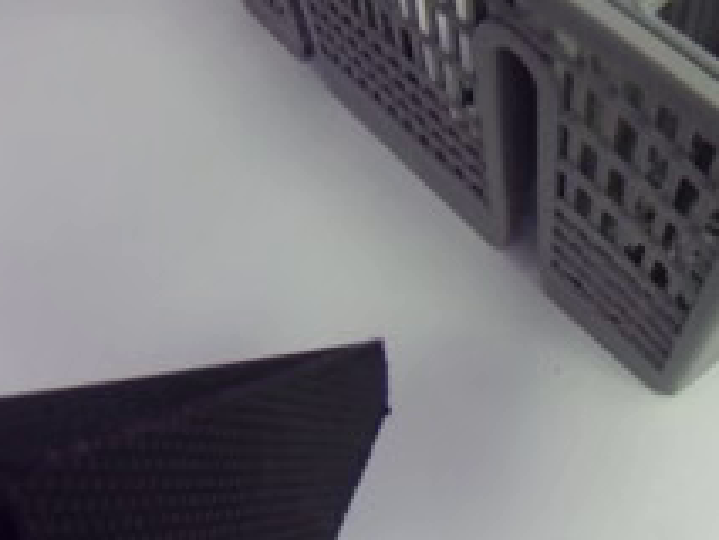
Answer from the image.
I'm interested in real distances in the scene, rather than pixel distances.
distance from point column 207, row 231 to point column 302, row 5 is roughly 2.9 inches
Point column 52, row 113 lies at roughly 10.9 inches from the camera.
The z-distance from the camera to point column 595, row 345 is 7.8 inches.
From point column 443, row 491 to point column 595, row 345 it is 2.2 inches.
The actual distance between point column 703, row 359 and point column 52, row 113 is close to 9.5 inches.
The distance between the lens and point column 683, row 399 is 7.3 inches.
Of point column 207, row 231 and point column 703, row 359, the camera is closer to point column 703, row 359.
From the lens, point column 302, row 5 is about 8.4 inches away.
